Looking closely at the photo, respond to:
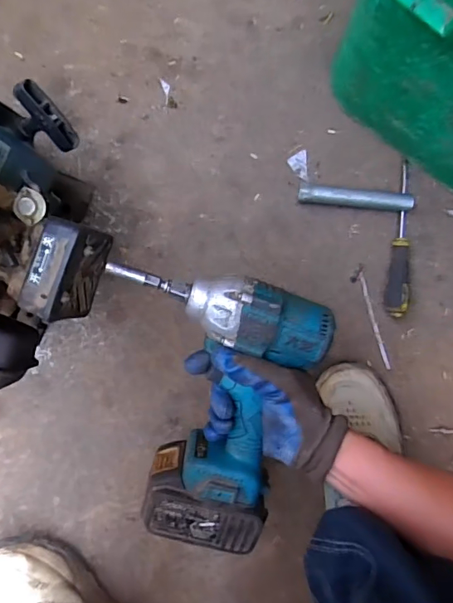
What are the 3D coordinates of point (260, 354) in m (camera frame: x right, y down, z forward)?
(0.028, 0.043, 0.382)

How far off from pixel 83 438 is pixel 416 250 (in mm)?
481

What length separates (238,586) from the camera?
1.956 feet

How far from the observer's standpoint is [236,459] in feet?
1.417

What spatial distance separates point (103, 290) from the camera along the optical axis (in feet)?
1.965

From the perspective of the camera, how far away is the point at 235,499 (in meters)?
0.422

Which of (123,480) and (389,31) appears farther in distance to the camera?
(123,480)

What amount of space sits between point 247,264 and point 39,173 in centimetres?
25.6

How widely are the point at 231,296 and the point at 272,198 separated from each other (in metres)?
0.253

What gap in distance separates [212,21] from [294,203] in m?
0.247

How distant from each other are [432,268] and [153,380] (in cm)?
37.9

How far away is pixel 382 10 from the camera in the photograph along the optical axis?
382 millimetres

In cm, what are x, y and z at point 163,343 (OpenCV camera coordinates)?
(-8.0, 5.4, 60.2)

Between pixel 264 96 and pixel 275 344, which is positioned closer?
pixel 275 344

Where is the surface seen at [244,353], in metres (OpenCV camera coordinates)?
(0.014, 0.042, 0.381)

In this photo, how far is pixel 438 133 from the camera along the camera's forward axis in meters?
0.481

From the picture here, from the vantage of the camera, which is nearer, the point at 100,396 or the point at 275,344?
the point at 275,344

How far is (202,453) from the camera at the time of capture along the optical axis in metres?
0.432

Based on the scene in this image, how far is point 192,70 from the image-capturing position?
59.0 centimetres

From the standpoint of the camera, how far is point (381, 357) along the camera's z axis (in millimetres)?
594

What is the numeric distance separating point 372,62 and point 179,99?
0.244m
